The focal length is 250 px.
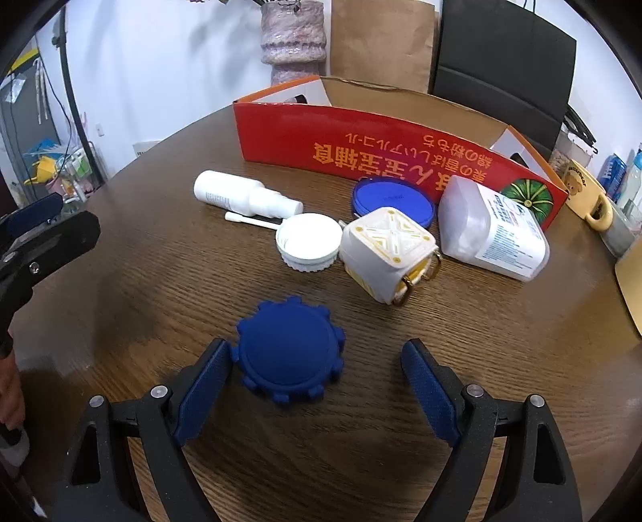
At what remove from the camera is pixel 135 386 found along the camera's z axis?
10.1cm

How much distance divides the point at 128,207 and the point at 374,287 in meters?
0.262

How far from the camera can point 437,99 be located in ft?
0.903

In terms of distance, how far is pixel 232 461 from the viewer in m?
0.084

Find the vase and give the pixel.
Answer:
(292, 36)

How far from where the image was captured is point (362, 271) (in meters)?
0.135

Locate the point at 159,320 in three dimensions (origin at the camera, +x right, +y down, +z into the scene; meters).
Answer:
(-0.097, 0.030, 0.128)

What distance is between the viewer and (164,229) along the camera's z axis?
0.585 ft

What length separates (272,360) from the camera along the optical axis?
10.0 cm

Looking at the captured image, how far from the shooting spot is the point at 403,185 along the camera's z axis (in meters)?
0.187

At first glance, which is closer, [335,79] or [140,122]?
[335,79]

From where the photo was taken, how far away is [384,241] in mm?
124

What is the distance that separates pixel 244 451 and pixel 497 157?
0.248 m

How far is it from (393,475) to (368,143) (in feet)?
0.729

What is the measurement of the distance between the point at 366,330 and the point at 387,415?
4.7 cm

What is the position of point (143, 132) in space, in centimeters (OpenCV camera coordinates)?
(-74.3, -59.6, 73.0)

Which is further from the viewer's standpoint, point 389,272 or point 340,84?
point 340,84

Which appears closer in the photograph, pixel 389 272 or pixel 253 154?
pixel 389 272
